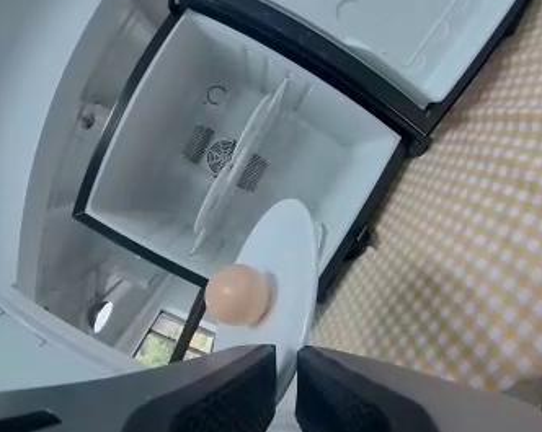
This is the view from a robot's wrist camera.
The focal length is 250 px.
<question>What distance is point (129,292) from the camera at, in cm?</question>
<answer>around 384.2 centimeters</answer>
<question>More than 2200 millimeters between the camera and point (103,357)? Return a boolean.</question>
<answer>false</answer>
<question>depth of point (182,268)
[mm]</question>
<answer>around 403 millimeters</answer>
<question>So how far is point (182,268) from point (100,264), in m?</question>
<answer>around 4.274 meters</answer>
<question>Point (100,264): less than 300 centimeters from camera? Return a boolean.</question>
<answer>false</answer>
